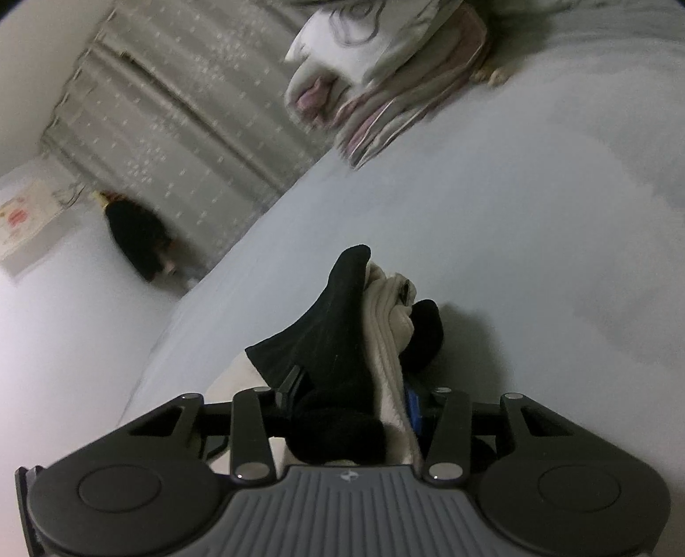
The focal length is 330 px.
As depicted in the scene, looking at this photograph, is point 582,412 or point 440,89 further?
point 440,89

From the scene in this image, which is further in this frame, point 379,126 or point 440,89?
point 379,126

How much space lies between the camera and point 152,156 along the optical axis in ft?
7.071

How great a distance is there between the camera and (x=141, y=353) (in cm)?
204.4

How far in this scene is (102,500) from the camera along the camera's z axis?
3.7 centimetres

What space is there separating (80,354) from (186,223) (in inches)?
52.51

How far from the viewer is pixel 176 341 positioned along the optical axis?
110.8 centimetres

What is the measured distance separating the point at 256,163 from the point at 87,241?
1559mm

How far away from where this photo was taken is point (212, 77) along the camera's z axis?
1.880m

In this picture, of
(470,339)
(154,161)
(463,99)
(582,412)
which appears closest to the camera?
(582,412)

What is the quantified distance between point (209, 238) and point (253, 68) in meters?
1.381

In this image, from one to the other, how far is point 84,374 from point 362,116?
7.088 feet

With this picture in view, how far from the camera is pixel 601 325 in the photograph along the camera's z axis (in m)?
0.128

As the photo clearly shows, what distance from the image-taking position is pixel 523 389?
5.65 inches

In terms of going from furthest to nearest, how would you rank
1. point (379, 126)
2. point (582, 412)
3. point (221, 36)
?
point (221, 36)
point (379, 126)
point (582, 412)

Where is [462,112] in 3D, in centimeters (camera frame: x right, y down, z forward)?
(19.4, -27.4, 46.6)

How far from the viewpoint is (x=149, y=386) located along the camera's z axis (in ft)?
3.378

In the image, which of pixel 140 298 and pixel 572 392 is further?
pixel 140 298

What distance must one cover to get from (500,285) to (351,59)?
540mm

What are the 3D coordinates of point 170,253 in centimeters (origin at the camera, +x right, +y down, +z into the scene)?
(-143.1, -22.5, 247.4)

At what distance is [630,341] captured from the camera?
0.109 meters

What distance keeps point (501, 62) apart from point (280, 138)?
193.2 cm

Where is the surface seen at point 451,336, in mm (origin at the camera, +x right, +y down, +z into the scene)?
(72, 38, 208)
